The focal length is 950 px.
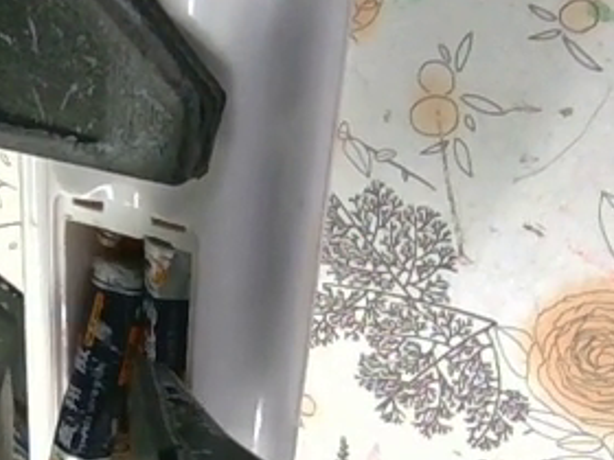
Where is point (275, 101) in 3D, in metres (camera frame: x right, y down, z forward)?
(-0.005, -0.016, 0.124)

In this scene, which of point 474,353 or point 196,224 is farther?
point 474,353

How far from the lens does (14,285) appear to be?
0.35 metres

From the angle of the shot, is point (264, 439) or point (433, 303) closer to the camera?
point (264, 439)

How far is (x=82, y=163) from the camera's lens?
0.12 meters

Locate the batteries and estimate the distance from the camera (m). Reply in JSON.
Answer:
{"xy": [99, 364], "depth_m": 0.145}

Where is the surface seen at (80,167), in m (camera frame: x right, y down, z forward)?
(-0.030, -0.008, 0.123)

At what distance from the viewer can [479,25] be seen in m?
0.26

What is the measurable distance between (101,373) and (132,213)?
0.092 feet

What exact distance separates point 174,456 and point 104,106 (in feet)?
0.15

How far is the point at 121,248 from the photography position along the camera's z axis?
5.62 inches

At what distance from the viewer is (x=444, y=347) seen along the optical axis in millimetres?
287

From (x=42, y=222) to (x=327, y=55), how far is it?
50 millimetres

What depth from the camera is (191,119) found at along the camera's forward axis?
0.383 ft

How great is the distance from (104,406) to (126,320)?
15 millimetres

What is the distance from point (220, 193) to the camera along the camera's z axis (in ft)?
0.42

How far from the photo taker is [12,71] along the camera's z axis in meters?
0.12
